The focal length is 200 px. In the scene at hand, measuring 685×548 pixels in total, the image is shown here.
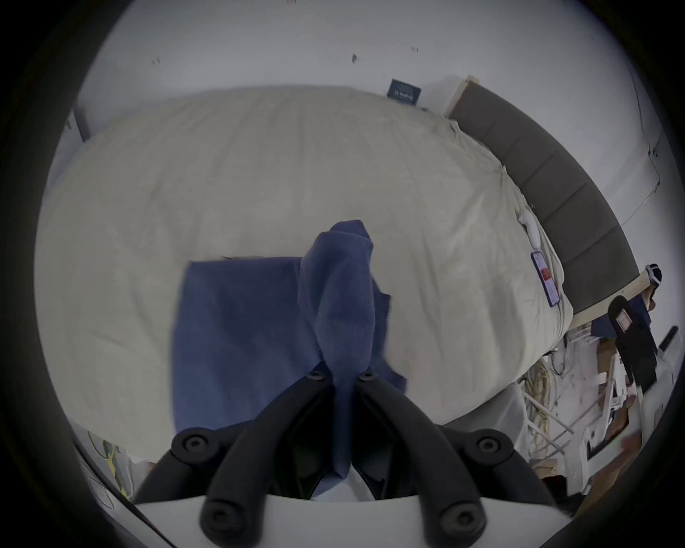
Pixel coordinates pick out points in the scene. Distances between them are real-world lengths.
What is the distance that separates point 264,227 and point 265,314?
0.12 metres

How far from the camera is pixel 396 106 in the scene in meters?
0.66

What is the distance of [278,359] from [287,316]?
0.04 meters

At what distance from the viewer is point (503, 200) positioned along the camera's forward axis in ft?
1.50

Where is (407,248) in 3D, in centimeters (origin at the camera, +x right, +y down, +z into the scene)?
(9.7, -4.0, 29.4)

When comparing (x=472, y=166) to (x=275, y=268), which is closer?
(x=275, y=268)

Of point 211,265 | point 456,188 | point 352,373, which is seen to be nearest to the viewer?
point 352,373

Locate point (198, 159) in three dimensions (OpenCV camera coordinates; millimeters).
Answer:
(-274, -218, 277)

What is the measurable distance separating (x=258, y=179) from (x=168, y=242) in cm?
16.8

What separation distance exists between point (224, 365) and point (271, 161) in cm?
32.7

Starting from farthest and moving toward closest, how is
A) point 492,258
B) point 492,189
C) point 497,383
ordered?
point 492,189 → point 492,258 → point 497,383

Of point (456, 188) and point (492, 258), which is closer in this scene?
point (492, 258)

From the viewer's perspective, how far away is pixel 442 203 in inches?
14.46

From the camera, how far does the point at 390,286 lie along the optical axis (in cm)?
25.8

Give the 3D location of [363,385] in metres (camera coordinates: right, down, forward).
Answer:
(0.009, 0.050, 0.083)

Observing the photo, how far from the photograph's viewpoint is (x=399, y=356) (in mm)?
221

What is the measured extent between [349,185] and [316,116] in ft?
1.03

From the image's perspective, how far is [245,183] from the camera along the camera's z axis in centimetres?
27.5

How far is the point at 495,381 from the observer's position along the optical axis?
0.24 metres

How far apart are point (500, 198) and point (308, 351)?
64.1 centimetres

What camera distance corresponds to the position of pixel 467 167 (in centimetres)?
48.7

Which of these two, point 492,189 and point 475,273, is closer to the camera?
point 475,273

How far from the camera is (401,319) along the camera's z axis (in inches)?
9.52
